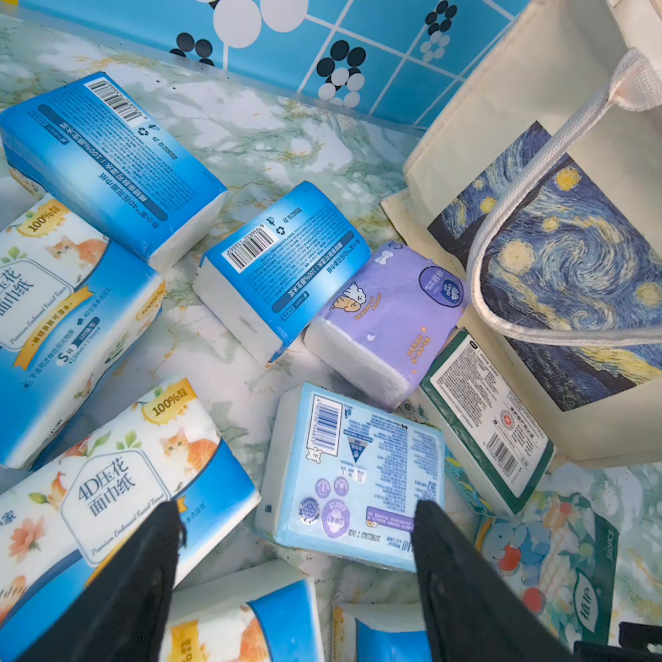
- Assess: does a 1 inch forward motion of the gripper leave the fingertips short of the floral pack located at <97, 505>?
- yes
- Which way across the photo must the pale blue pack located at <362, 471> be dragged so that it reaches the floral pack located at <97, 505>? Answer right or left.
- left
